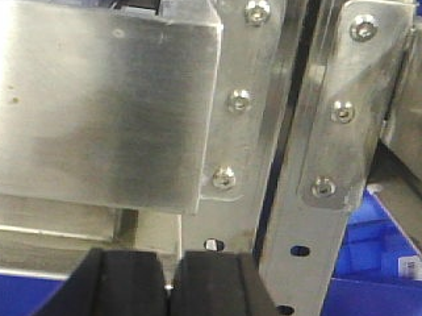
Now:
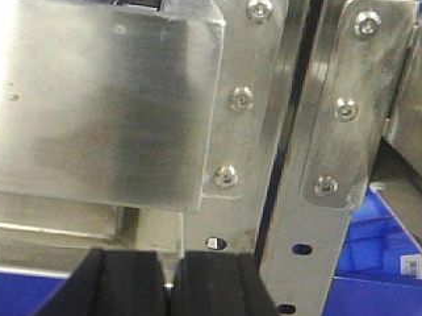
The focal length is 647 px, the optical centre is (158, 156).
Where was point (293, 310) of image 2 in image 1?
[291, 311]
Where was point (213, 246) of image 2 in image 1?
[212, 248]
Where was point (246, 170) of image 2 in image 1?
[244, 172]
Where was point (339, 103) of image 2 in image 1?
[337, 105]
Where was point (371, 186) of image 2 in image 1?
[368, 188]
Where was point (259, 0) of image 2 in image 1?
[257, 3]
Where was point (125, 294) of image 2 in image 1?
on the gripper
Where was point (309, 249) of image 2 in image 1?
[307, 251]
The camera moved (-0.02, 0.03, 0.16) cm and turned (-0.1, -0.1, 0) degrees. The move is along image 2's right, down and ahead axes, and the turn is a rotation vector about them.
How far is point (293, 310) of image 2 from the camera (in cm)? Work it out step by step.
In image 1: (291, 311)
Lens distortion: small
Corrected for the turn = (291, 311) rotated by (0.1, 0.1, 0) degrees = (292, 310)
Disparity in x = 292 - 293 = -1 px, too small to triangulate
Depth by eye ~ 42.1 cm
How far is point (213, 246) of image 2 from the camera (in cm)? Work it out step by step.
In image 1: (212, 248)
Lens distortion: small
Corrected for the turn = (212, 248) rotated by (0.1, 0.1, 0) degrees = (213, 247)
Disparity in y = 247 - 246 = 1 px, too small to triangulate
Depth by eye ~ 41.6 cm
